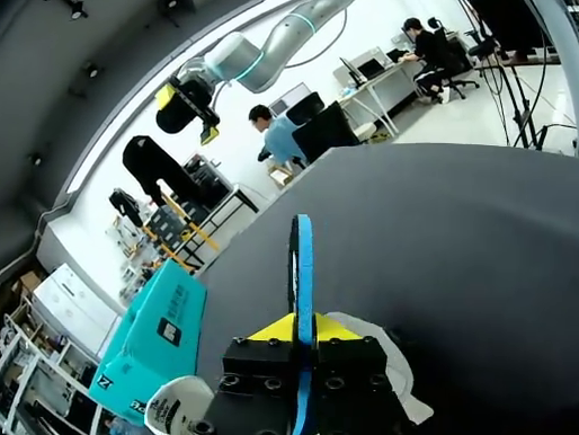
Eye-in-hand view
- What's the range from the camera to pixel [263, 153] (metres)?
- 2.760 metres.
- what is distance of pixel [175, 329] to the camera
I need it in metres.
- 0.439 metres.
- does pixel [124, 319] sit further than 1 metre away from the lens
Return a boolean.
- False
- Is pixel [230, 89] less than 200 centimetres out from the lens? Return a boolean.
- False
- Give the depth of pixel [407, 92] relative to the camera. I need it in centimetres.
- 324.7 centimetres.
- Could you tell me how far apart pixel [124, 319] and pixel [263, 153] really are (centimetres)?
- 243.3 centimetres.
